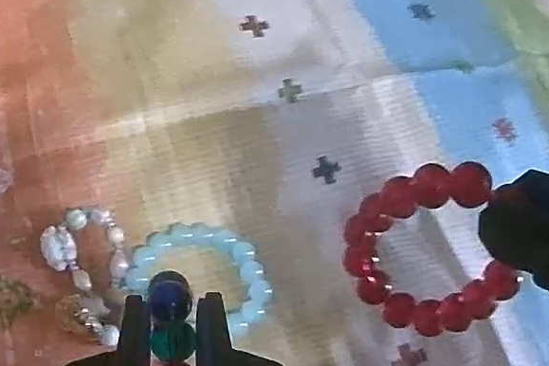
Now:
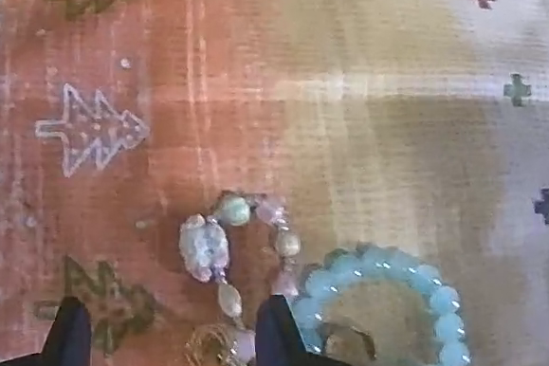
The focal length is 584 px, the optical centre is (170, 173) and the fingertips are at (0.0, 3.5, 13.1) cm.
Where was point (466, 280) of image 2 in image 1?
[260, 236]
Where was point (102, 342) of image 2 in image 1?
[1, 323]
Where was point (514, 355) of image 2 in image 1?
[317, 284]
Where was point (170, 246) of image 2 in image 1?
[36, 252]
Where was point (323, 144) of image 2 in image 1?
[136, 163]
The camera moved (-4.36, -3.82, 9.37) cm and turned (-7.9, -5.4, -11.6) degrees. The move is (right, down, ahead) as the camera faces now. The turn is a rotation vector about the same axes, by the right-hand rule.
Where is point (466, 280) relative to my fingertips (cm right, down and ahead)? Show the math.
Same point in image 1: (260, 236)
Lens distortion: too large to triangulate
Depth by eye ≈ 20.5 cm
Right of the camera ≈ 11.6 cm
Down from the camera ≈ 4.2 cm
From the fingertips = (right, down, depth) - fingertips = (11.6, 4.2, 20.5) - (0.0, 3.5, 13.1) = (11.6, 0.7, 7.4) cm
Would closing now pinch that exact spot? no
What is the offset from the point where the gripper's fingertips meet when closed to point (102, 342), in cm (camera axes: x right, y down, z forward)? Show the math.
Same point in image 1: (1, 323)
Lens distortion: noticeable, but triangulation still works here
Without the rotation = (1, 323) rotated by (7.9, 5.4, 11.6) degrees = (44, 208)
Disparity in y = 208 - 342 = -134 px
Pixels from centre = 208 - 173 = 35 px
Depth = (focal length * move down - pixels from centre * move ahead) / disparity = (584 * (-3.82) - 35 * 9.37) / (-134) = (-2230.88 - 327.95) / (-134) = -2558.83 / (-134) = 19.1 cm
Right of the camera ≈ -2.3 cm
Down from the camera ≈ 5.7 cm
From the fingertips = (right, down, depth) - fingertips = (-2.3, 5.7, 19.1) - (0.0, 3.5, 13.1) = (-2.3, 2.2, 6.0) cm
Would closing now pinch that exact spot? no
